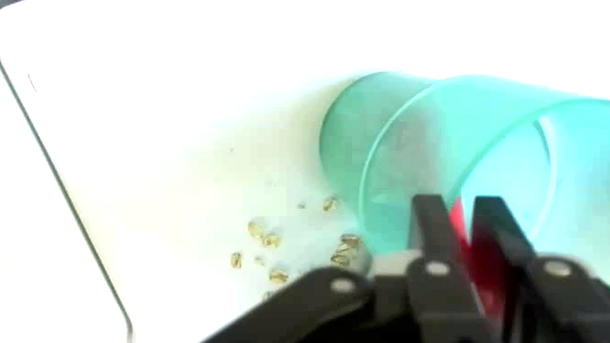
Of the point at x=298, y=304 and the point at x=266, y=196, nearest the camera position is the point at x=298, y=304.
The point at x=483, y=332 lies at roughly ten centimetres from the camera.
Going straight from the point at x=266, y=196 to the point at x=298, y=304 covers twenty-two centimetres.
